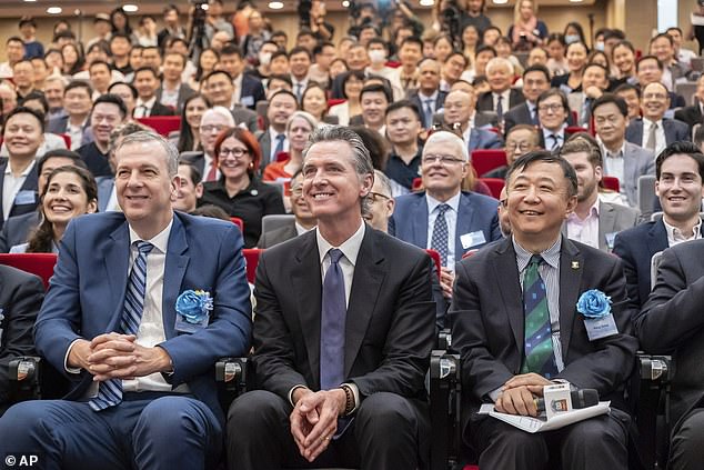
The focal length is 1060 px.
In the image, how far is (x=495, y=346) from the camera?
299 cm

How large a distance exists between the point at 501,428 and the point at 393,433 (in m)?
0.29

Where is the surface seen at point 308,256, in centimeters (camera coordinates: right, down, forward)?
(-13, 6, 307)

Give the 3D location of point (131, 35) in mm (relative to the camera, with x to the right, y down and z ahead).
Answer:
(-2776, -2518, 13383)

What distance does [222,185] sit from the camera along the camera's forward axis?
5.48 meters

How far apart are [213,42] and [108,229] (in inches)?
351

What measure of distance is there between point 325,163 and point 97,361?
84cm

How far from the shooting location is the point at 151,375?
3.00 m

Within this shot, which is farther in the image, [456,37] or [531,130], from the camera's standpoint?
[456,37]

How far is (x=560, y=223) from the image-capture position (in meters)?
3.05

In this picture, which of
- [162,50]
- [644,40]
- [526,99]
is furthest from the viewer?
[644,40]

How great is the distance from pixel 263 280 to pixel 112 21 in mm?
10944

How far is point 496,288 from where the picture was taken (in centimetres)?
301

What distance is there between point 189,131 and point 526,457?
4917 millimetres

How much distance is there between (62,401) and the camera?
9.47 feet

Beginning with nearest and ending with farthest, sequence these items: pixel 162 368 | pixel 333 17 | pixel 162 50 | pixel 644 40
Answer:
pixel 162 368, pixel 162 50, pixel 644 40, pixel 333 17

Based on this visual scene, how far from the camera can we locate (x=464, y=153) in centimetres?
461

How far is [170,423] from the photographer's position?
2.69 metres

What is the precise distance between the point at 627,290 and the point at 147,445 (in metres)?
1.68

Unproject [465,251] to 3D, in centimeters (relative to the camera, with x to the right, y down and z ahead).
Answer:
(47, 7, 442)

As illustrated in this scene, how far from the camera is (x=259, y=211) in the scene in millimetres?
5348

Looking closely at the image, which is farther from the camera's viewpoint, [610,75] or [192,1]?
[192,1]
